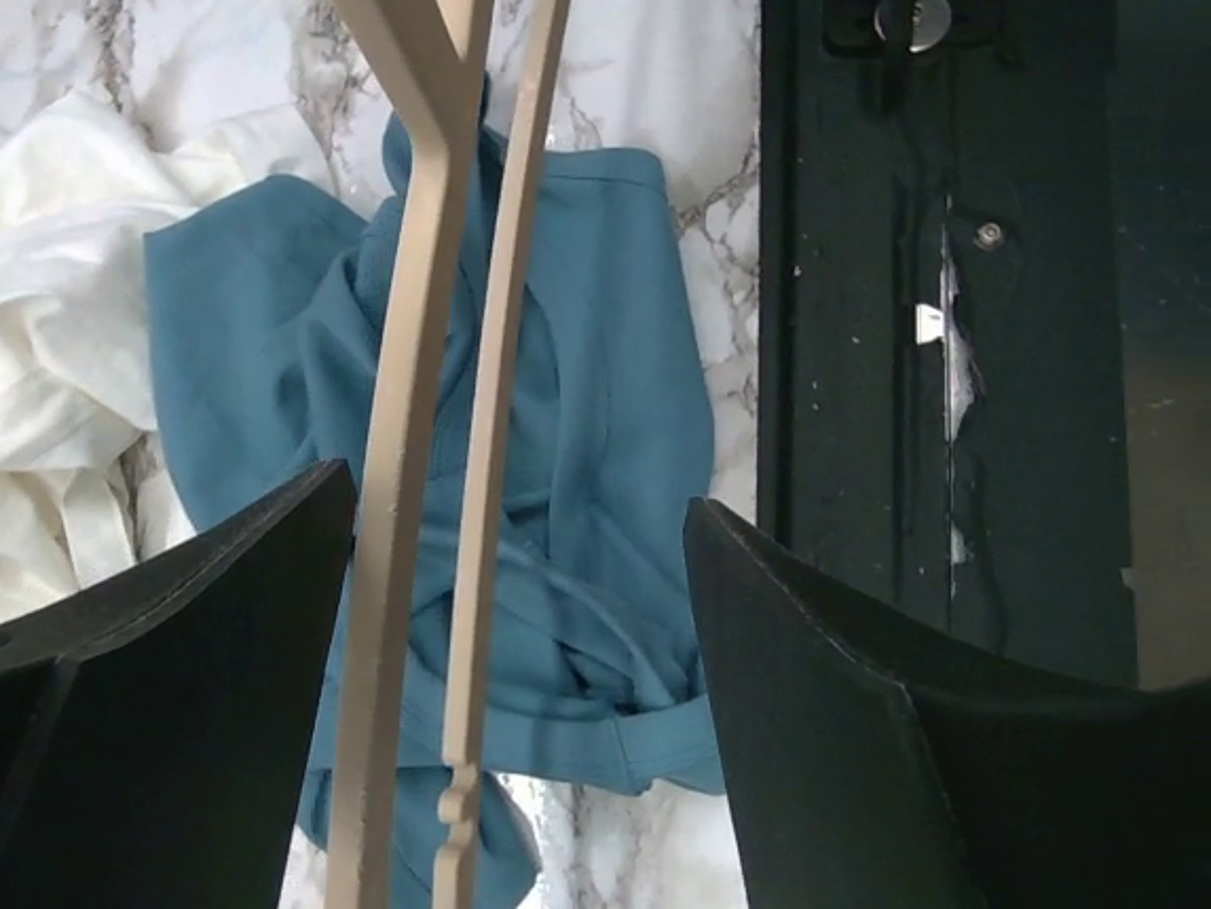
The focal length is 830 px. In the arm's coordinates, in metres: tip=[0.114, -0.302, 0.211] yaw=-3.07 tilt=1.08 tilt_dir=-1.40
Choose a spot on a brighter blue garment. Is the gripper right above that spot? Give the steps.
Brighter blue garment: at (269, 286)
Going straight down, the gripper lands at: (607, 550)
Offset right in the picture ≈ -0.131 m
Offset up in the picture ≈ 0.106 m
Picture right, in the arm's axes = (cos(yaw), sin(yaw)) = (cos(-3.07), sin(-3.07)) = (-0.997, -0.072)
Picture up, in the arm's axes = (-sin(yaw), cos(yaw)) = (0.072, -0.997)
Move = offset right × picture right + offset up × picture up = -0.131 × (-0.997, -0.072) + 0.106 × (0.072, -0.997) = (0.138, -0.096) m
New position = tip + move = (0.114, -0.302) + (0.138, -0.096) = (0.252, -0.398) m
Length of the move = √(0.138² + (-0.096)²) = 0.168 m
Lined up (within 0.02 m)? 0.168 ≥ 0.02, so no
